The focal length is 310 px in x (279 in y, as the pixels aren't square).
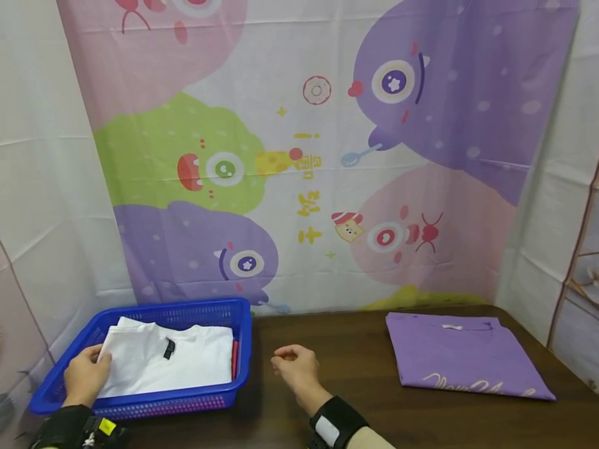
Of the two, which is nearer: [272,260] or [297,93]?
[297,93]

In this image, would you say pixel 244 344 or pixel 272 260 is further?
pixel 272 260

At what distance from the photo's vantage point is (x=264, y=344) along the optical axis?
2.357 feet

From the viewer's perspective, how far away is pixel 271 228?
0.738m

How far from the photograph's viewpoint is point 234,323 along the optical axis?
2.362ft

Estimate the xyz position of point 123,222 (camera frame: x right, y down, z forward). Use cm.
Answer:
(-41.0, -0.6, 71.9)

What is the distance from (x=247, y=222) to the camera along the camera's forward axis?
72.5cm

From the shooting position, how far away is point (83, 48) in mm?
558

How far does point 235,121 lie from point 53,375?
610 millimetres

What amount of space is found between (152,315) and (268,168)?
1.563ft

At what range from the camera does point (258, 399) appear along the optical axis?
0.604 metres

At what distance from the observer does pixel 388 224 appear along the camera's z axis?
0.759 m

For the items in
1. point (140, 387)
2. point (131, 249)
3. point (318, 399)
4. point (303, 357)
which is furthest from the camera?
point (131, 249)

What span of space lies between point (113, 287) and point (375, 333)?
2.078ft

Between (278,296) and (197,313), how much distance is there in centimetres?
20.4

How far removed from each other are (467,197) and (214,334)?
678mm

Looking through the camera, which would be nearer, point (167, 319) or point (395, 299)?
point (167, 319)

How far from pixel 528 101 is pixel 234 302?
0.760 m

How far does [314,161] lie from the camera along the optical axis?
2.261 feet

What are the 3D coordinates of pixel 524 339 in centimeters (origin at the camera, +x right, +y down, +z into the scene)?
(49.4, 28.1, 70.7)

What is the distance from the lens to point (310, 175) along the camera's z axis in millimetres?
699

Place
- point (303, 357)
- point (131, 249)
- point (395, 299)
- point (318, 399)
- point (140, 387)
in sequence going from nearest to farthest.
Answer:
point (318, 399) < point (303, 357) < point (140, 387) < point (131, 249) < point (395, 299)

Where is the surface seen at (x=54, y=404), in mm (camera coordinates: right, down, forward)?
(-406, 330, 505)
